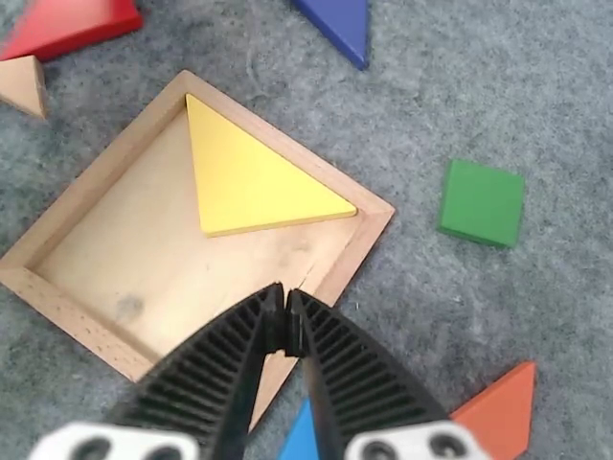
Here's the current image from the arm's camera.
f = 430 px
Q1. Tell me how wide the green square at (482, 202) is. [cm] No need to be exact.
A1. 4 cm

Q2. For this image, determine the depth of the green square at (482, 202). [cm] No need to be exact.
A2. 20 cm

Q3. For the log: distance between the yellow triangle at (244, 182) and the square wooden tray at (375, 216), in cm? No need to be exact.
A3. 6 cm

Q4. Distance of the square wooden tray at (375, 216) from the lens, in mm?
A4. 195 mm

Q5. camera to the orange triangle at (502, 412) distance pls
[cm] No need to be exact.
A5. 18 cm

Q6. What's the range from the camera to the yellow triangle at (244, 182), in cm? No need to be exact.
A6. 19 cm

